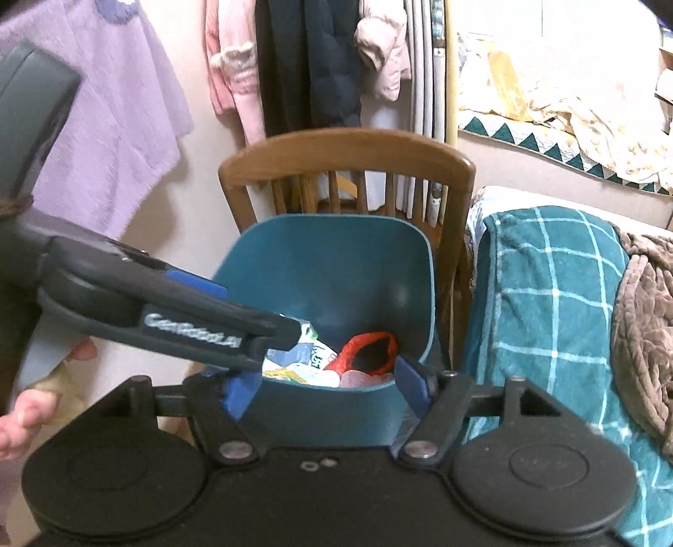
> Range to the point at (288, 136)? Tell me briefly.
Looks like 0.484 metres.
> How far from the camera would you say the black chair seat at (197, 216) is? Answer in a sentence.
I can't answer that: there isn't a black chair seat in the photo.
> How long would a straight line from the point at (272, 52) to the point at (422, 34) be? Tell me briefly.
approx 0.550 metres
